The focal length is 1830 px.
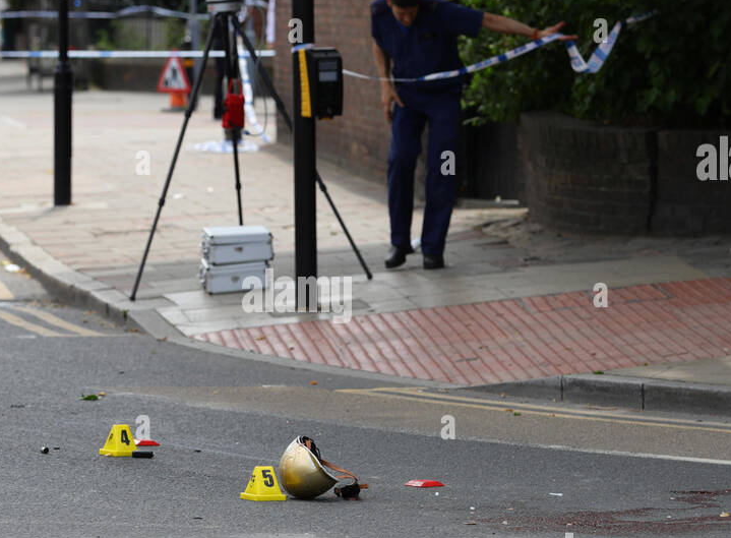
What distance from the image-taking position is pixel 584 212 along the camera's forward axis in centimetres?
1467

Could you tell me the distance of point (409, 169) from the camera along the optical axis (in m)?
13.6

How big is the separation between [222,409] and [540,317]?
292 centimetres

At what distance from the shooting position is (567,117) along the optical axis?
50.2ft

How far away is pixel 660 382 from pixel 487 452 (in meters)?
1.54

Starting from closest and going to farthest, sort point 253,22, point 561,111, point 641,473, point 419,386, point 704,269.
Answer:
point 641,473 → point 419,386 → point 704,269 → point 561,111 → point 253,22

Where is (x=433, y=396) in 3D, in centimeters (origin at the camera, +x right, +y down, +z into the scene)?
(38, 70, 1014)

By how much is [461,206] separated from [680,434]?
8.13 meters

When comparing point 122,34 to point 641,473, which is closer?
point 641,473

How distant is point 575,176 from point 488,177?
9.03 feet

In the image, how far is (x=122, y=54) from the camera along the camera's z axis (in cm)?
3140

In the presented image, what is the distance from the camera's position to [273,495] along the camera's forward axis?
25.0ft

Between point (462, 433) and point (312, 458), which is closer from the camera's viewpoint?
point (312, 458)

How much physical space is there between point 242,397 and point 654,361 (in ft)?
7.77

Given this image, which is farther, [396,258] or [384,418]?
[396,258]

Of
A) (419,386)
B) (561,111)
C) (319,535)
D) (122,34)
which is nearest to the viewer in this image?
(319,535)

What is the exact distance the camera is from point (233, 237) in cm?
1286

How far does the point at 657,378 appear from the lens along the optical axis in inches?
393

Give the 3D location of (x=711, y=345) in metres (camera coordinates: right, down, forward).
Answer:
(2.03, 0.45, 10.80)

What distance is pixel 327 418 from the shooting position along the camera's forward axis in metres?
9.50

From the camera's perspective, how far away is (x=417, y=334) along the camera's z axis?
11.6 m

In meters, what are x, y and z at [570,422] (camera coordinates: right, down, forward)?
(1.06, 0.80, 9.49)

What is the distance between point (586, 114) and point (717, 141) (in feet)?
4.09
